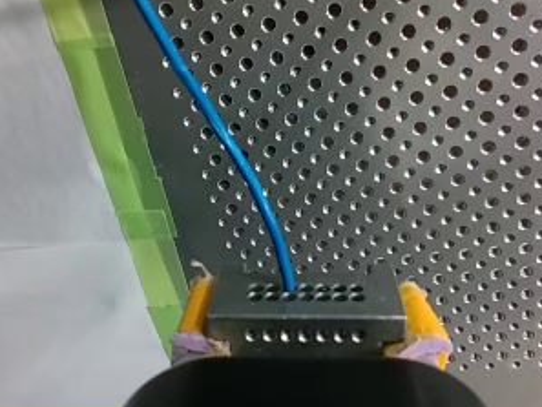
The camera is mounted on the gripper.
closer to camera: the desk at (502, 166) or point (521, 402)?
The desk at (502, 166)
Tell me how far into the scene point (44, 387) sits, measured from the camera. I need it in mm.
Around 557 mm
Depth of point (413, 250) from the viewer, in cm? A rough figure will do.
Around 39 cm
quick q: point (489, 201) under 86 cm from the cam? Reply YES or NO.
YES
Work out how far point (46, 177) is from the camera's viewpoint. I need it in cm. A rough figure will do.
Around 43 cm
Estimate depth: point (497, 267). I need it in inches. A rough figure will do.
Around 15 in
